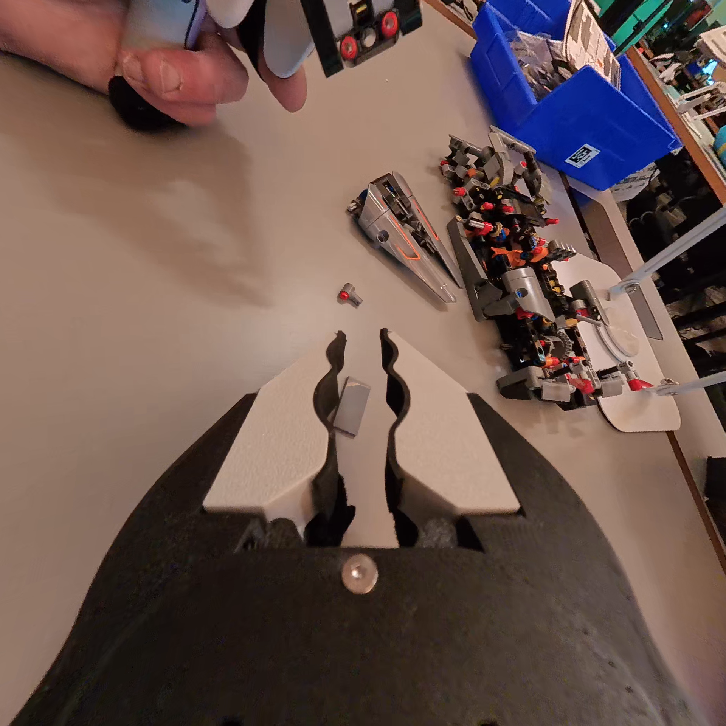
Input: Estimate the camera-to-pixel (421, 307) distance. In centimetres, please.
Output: 23.4cm
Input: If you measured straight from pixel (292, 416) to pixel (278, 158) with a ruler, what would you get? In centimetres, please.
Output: 21.4cm
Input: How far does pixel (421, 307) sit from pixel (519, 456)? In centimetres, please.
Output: 17.3cm
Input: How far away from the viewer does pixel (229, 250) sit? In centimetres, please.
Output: 17.7cm
